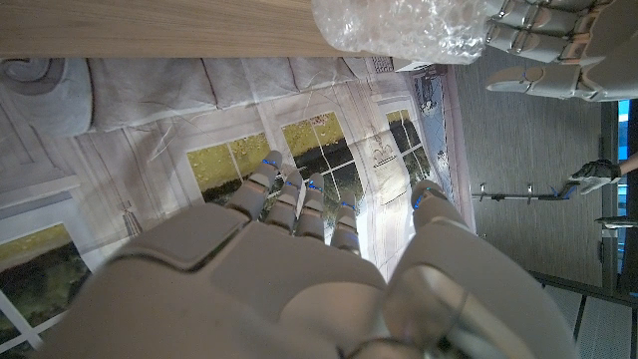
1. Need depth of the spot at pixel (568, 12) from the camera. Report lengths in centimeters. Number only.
20.5
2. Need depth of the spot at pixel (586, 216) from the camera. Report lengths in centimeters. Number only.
140.0
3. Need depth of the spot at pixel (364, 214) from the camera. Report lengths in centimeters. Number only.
58.3
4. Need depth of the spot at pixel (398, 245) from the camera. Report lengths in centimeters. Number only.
73.5
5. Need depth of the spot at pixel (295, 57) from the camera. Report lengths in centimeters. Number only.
52.5
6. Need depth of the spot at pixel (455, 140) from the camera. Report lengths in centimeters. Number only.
92.8
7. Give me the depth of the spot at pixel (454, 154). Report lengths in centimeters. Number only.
93.6
